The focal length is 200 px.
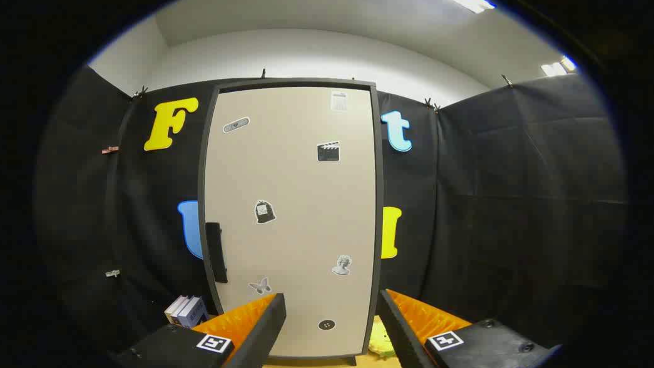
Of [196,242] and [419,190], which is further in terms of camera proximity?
[419,190]

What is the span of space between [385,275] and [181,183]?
1157 millimetres

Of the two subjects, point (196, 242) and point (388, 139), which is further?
point (388, 139)

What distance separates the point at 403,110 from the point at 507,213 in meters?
0.92

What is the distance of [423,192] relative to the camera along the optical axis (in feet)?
3.65

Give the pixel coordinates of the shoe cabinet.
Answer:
(293,218)

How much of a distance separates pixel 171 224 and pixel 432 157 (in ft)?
4.83

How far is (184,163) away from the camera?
2.514 feet

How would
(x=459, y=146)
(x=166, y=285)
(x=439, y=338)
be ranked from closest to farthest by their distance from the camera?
(x=439, y=338) < (x=166, y=285) < (x=459, y=146)

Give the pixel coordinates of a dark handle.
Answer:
(216, 251)

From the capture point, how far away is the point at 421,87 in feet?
4.67

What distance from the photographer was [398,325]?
84 mm

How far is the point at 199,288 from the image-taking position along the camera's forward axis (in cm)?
68.0

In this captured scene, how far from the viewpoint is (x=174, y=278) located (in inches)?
25.85

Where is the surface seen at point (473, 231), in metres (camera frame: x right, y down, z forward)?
(0.740, 0.249, 0.818)

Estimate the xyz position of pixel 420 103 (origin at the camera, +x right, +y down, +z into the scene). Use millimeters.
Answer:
(629, -655, 1210)

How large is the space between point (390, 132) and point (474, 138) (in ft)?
1.59

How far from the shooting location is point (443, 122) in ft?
3.62

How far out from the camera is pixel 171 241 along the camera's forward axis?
27.32 inches
